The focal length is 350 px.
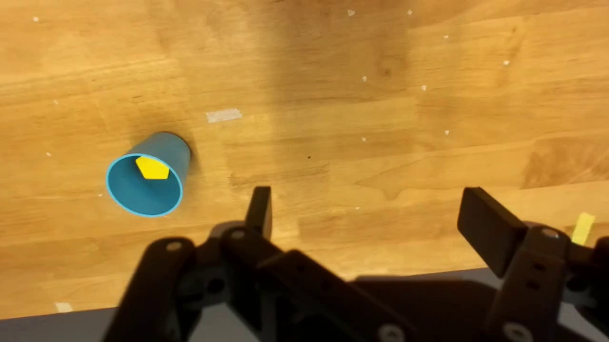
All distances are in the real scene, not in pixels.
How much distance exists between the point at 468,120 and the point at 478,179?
89 mm

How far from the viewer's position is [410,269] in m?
0.544

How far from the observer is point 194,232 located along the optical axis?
498 mm

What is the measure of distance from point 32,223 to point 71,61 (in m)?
0.251

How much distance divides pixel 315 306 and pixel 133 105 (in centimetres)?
40.3

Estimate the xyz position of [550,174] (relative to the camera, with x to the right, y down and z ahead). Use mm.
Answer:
(327, 2, 468)

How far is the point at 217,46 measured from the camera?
0.380m

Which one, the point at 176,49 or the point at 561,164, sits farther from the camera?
the point at 561,164

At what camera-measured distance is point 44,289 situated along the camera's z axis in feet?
1.781

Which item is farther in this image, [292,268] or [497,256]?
[497,256]

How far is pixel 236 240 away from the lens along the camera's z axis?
110 millimetres

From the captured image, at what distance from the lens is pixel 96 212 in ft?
1.568

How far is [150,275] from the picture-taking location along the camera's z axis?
0.093 meters

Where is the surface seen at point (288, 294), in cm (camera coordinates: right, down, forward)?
(-0.4, 3.0, 8.5)

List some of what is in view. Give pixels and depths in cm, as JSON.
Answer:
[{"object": "yellow block", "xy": [153, 169], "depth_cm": 41.7}, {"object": "cup", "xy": [172, 151], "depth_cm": 38.7}]

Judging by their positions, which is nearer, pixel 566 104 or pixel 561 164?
pixel 566 104

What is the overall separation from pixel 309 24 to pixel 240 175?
0.667 ft

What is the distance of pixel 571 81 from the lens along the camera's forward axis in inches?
16.11
